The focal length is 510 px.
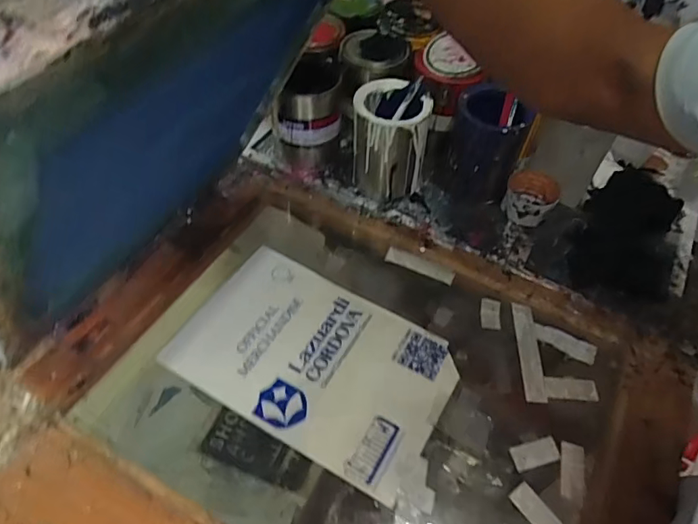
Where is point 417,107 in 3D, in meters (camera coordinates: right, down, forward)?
(0.097, -0.216, 0.721)

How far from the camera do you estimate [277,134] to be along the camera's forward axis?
812 mm

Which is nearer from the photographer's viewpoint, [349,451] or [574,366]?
[349,451]

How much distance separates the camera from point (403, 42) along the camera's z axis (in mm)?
798

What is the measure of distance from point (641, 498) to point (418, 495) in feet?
0.74

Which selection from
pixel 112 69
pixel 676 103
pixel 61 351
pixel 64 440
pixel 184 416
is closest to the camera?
pixel 112 69

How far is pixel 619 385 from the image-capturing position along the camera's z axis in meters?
0.59

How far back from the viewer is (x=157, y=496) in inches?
20.01

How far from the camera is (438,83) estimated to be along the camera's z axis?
2.410 ft

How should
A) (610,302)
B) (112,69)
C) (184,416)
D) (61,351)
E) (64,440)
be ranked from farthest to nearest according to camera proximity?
(184,416)
(610,302)
(61,351)
(64,440)
(112,69)

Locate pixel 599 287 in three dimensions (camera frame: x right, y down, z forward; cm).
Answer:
(34.2, 3.5, 68.0)

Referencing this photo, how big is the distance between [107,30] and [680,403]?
0.65 metres

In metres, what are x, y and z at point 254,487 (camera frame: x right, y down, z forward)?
(-0.198, 0.473, 1.055)

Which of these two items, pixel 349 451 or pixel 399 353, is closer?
pixel 349 451

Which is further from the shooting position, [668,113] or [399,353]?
[399,353]

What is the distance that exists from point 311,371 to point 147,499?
0.692 feet

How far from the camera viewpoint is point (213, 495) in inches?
39.89

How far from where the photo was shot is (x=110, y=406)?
1.13 metres

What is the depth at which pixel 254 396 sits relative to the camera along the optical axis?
57.7 cm

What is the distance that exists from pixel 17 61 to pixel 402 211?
59.7 centimetres

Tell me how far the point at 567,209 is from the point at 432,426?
409 mm

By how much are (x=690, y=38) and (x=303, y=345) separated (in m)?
0.47

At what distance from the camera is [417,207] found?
0.76 metres
